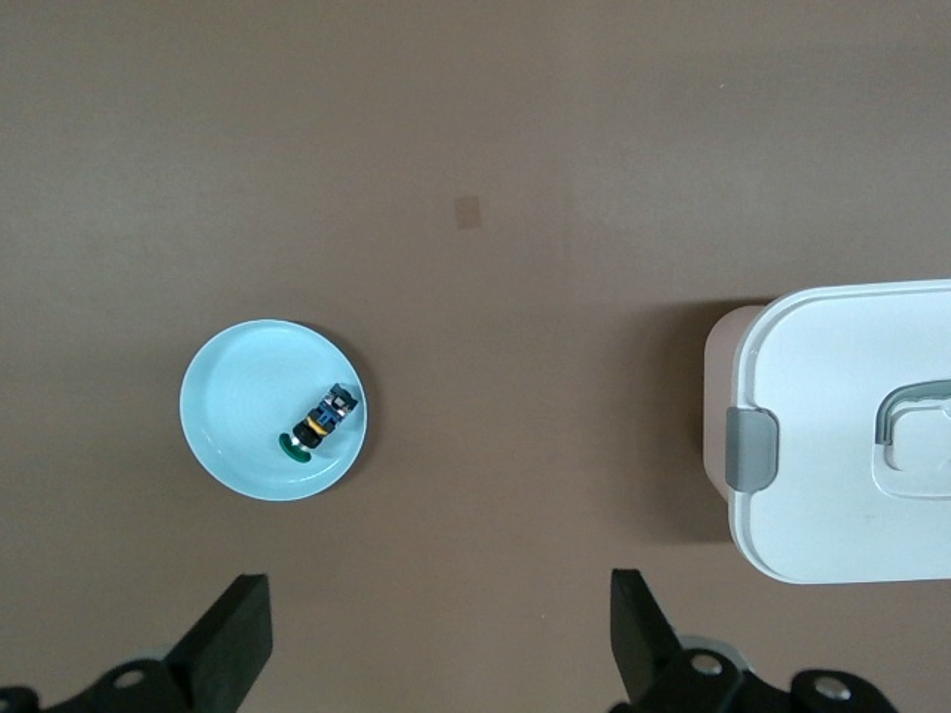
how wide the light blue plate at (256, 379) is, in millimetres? 186 mm
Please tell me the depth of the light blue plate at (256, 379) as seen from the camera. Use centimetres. 58 cm
